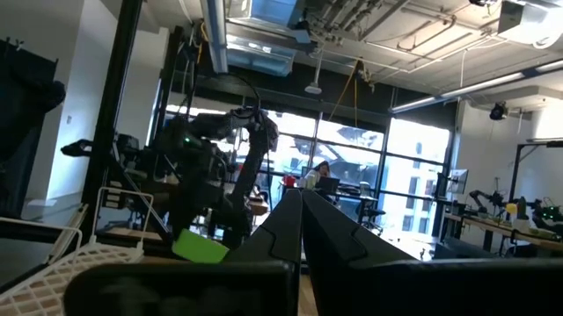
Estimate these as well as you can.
the spot at (x=83, y=116) distance from lens (metres): 3.71
the spot at (x=504, y=74) range from camera (metres): 3.45
depth at the spot at (x=442, y=166) (metres): 4.87
